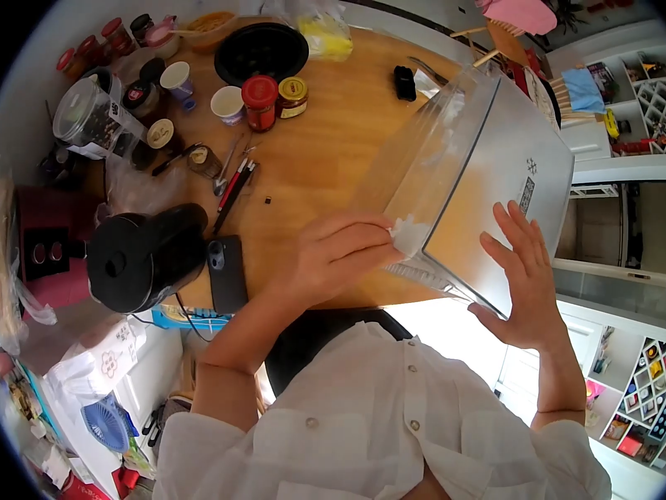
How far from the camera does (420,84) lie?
0.591 meters

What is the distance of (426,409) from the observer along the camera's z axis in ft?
0.658

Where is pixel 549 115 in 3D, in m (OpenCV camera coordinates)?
(1.609, -1.050, 1.201)

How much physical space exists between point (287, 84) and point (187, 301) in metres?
0.502

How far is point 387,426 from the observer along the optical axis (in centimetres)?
18.2

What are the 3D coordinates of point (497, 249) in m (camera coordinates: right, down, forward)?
(0.152, -0.001, 0.203)

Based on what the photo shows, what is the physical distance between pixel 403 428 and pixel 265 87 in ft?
1.656

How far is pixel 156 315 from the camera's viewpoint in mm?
691

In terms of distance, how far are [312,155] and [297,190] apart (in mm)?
86

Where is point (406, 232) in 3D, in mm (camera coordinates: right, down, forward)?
(63, -15, 214)

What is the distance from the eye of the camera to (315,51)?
0.464 meters

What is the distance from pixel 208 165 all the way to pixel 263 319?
0.328 m

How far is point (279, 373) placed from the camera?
0.486m

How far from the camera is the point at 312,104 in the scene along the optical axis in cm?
53.0

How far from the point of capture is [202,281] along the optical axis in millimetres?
502

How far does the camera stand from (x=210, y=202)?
50.4 cm

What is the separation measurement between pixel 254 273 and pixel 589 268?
2590mm
